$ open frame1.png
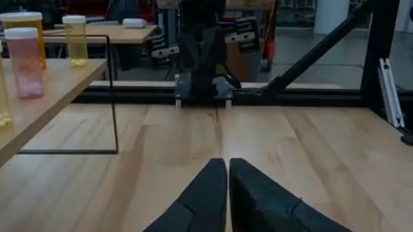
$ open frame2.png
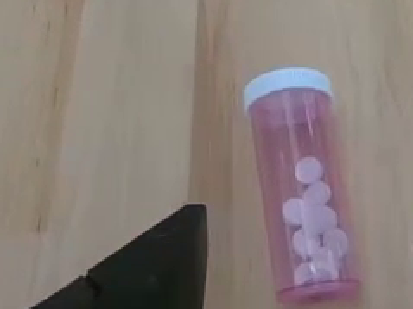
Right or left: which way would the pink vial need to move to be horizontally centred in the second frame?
left
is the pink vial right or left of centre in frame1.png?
left
